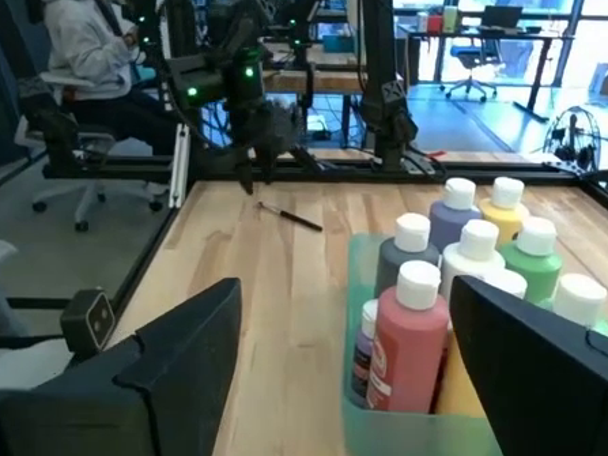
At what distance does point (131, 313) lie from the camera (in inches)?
19.66

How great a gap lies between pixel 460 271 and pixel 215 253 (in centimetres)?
35.9

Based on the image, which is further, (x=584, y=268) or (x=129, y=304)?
(x=584, y=268)

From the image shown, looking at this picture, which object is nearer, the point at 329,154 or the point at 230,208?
the point at 230,208

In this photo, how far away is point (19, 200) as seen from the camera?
2605mm

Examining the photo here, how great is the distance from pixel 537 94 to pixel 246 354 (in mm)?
5150

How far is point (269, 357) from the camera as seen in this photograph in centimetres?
44.5

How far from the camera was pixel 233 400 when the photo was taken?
39.9cm

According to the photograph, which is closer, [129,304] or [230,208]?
[129,304]

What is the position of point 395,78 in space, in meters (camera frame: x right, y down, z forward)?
(0.154, -0.252, 0.739)

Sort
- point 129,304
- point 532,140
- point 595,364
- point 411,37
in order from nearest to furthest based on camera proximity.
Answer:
point 595,364, point 129,304, point 532,140, point 411,37

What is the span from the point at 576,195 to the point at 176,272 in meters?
0.704

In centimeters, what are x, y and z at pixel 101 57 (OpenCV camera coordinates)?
(-87.6, -73.6, 191.8)

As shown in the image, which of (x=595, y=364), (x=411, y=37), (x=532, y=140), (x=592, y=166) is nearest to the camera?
(x=595, y=364)

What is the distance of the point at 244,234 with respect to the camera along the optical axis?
65.5 cm

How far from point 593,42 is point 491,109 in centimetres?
112.5

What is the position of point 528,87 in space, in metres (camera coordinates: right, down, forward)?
(2.412, -1.506, 4.653)

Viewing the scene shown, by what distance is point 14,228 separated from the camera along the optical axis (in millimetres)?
2332

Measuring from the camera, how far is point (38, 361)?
49.6cm

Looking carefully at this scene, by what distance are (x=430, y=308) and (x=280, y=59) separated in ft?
5.796

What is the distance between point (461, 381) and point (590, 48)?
5.142m

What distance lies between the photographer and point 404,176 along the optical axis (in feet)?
2.691

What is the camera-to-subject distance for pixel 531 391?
76 millimetres
